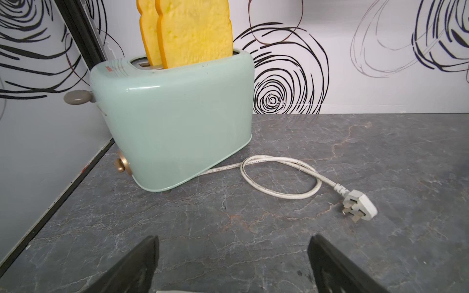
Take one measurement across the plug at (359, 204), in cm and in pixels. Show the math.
Real span ≈ 3.1 cm
Edge pixels: (349, 212), (368, 198)
Apparent span = √((368 - 349)² + (212 - 198)²) = 24 px
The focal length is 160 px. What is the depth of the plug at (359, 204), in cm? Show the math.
Depth = focal length · real span / apparent span = 160 · 3.1 / 24 = 20.7 cm
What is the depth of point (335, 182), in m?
0.278
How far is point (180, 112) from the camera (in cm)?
20.0
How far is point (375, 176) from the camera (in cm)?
29.0
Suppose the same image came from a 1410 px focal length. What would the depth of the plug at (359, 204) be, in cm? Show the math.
Depth = focal length · real span / apparent span = 1410 · 3.1 / 24 = 182.1 cm
